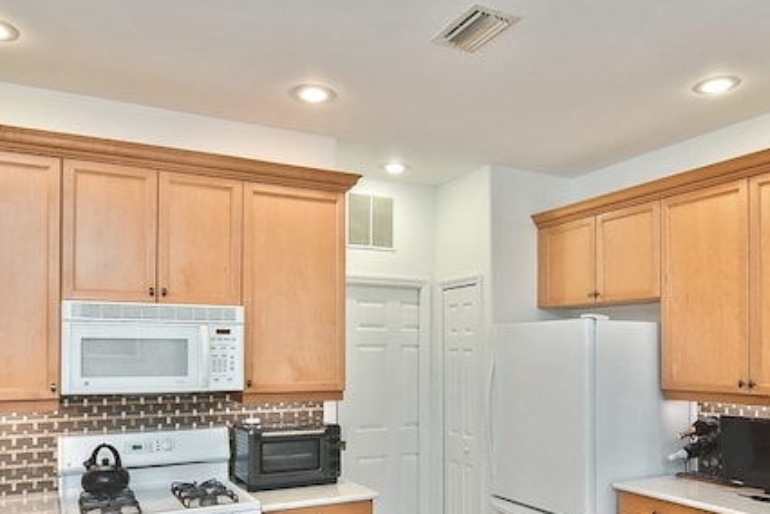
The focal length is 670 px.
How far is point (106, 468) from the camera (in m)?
2.785
